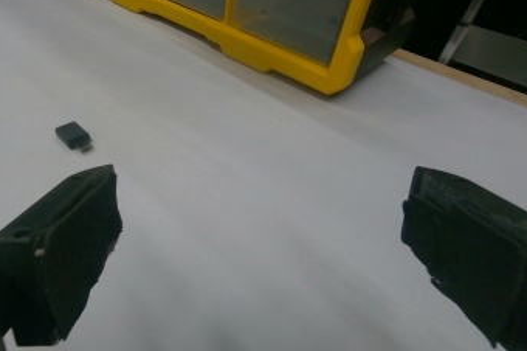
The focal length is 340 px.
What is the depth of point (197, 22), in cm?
35.1
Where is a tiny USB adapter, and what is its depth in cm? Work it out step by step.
Pixel: (75, 137)
Edges: (64, 126), (88, 150)
Apparent size = √((88 - 64)² + (150 - 126)²) = 34 px
Actual size ≈ 2.3 cm
Distance = focal length × actual size / apparent size = 340 × 2.3 / 34 = 23.0 cm
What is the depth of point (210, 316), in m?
0.145
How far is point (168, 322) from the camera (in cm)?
14.1
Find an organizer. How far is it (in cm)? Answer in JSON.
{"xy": [313, 28], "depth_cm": 27.8}
